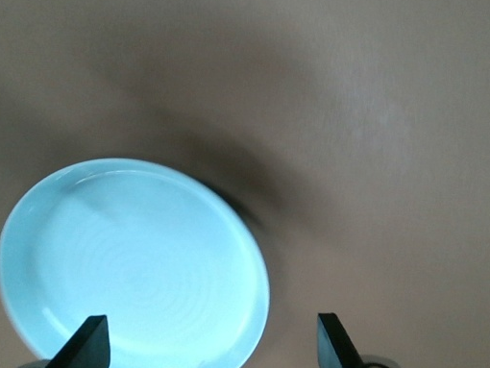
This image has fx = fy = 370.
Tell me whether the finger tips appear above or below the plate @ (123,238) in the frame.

Below.

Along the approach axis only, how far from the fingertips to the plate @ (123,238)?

About 0.09 m.

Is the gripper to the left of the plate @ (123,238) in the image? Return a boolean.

False

